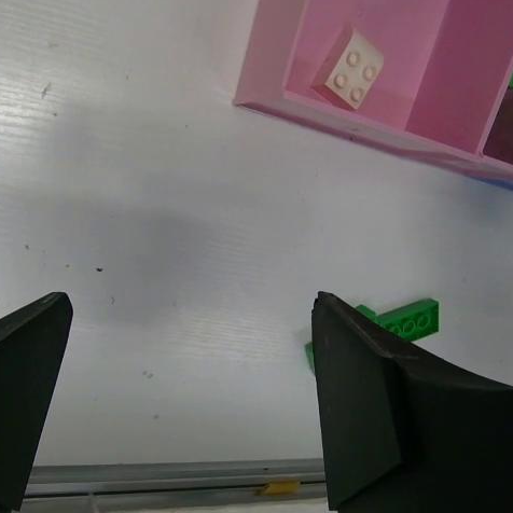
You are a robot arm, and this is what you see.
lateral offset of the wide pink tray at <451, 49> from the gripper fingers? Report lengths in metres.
right: 0.190 metres

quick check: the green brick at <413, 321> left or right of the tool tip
right

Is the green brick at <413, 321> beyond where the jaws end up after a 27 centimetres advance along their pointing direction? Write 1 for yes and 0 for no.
0

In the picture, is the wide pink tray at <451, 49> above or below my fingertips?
above

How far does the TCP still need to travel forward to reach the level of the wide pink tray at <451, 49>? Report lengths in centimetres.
22.8 centimetres

